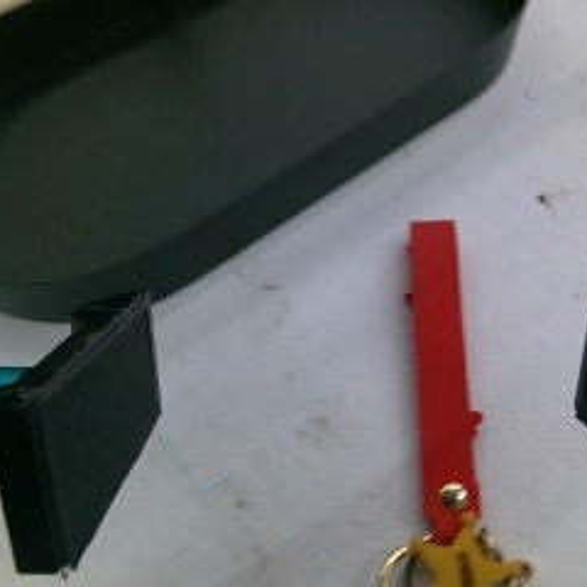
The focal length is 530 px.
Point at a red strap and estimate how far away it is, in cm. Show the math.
Pixel: (451, 421)
Edges: (437, 223), (455, 533)
Size in pixels = √((455 - 437)² + (533 - 223)²) = 311 px
Physical size ≈ 10.3 cm
Distance = focal length · physical size / size in pixels = 530 · 10.3 / 311 = 17.6 cm
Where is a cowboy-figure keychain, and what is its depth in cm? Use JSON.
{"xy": [458, 553], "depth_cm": 14.7}
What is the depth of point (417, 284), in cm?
18.5
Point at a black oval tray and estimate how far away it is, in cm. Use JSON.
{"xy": [118, 130], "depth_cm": 24.0}
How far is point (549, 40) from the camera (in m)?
0.257
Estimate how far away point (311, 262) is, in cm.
20.5
